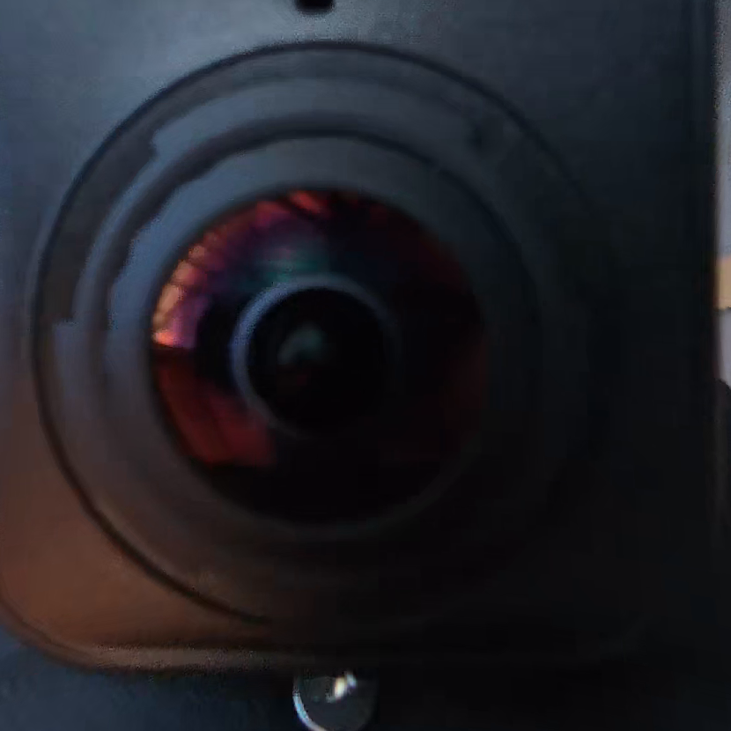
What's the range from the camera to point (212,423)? Close to 48 mm.
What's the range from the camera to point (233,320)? Close to 47 mm.
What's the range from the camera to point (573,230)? Close to 45 mm.
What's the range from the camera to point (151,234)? Close to 45 mm.
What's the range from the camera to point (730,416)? Close to 78 mm.
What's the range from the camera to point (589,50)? Close to 43 mm.
